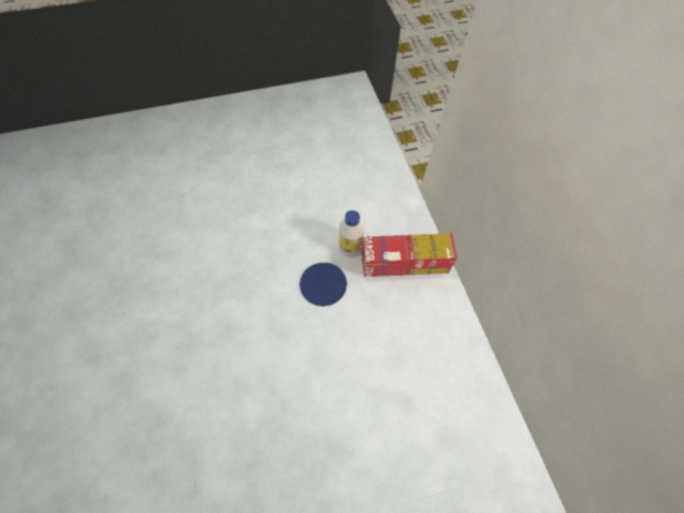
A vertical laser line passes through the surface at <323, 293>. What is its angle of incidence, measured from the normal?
approximately 0 deg

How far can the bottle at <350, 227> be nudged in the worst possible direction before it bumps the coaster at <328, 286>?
approximately 0.034 meters

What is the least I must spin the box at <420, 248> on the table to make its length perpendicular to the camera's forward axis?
approximately 3 deg

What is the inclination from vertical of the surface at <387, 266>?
approximately 0 deg

